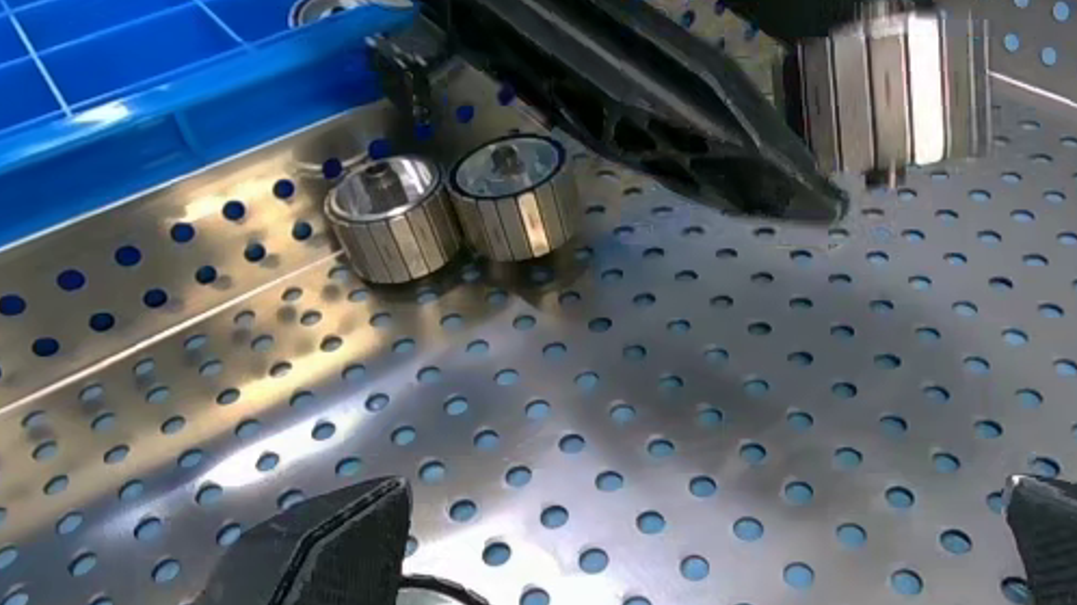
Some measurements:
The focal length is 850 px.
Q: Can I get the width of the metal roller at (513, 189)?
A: approximately 3.4 cm
